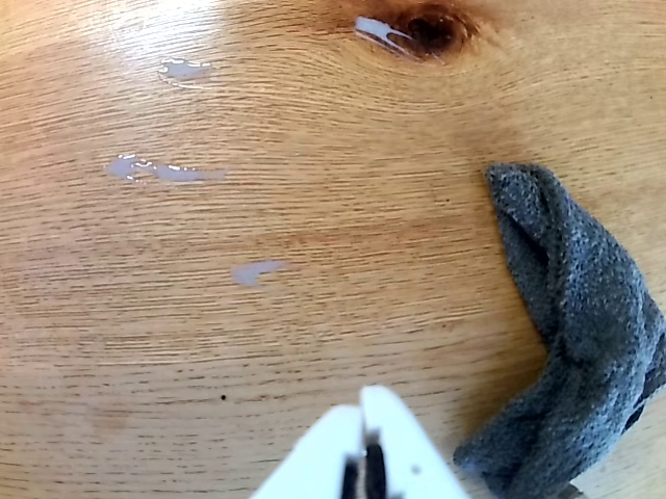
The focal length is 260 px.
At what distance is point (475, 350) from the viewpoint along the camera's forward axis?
8.4 centimetres

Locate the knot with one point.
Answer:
(427, 29)

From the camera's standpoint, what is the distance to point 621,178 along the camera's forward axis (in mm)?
90

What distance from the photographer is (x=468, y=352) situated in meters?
0.084

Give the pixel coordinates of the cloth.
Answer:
(578, 334)

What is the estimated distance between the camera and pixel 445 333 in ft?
0.276

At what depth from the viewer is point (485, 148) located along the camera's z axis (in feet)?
0.294
